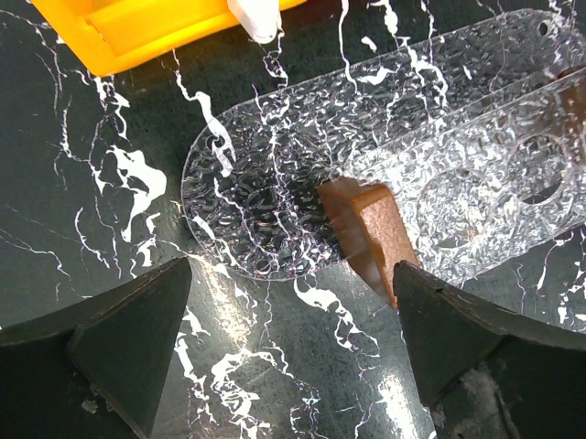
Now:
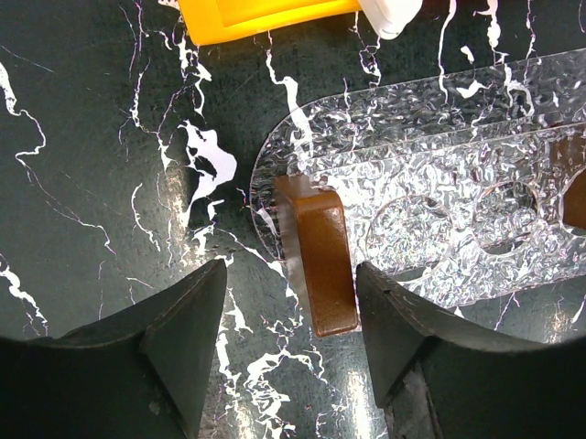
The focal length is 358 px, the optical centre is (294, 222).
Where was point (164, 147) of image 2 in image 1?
[97, 172]
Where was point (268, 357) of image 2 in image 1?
[230, 357]
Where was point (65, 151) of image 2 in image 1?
[9, 188]
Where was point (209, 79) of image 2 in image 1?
[127, 105]
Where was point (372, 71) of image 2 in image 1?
[278, 74]
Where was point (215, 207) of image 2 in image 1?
[153, 220]
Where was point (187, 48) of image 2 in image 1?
[102, 80]
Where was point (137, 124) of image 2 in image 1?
[69, 155]
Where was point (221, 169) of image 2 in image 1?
[152, 185]
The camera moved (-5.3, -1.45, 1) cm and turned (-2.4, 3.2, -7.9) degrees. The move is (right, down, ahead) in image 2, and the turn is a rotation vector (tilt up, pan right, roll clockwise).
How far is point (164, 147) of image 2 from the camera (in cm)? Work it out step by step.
Same point in image 1: (97, 172)
Lens distortion: small
Without the rotation = (97, 172) rotated by (2.4, -3.2, 7.9) degrees = (79, 126)
Parallax in x = 79 - 164 = -85 px
Pixels from centre = 79 - 294 = -215 px
Depth = (focal length * move right - pixels from centre * move ahead) / parallax = (358 * (-5.3) - (-215) * 1) / (-85) = (-1897.4 - (-215)) / (-85) = -1682.4 / (-85) = 19.8 cm
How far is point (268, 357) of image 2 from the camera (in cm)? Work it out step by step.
Same point in image 1: (230, 357)
Lens distortion: small
Without the rotation = (230, 357) rotated by (2.4, -3.2, 7.9) degrees = (193, 330)
Parallax in x = 193 - 268 = -75 px
Pixels from centre = 193 - 294 = -101 px
Depth = (focal length * move right - pixels from centre * move ahead) / parallax = (358 * (-5.3) - (-101) * 1) / (-75) = (-1897.4 - (-101)) / (-75) = -1796.4 / (-75) = 24.0 cm
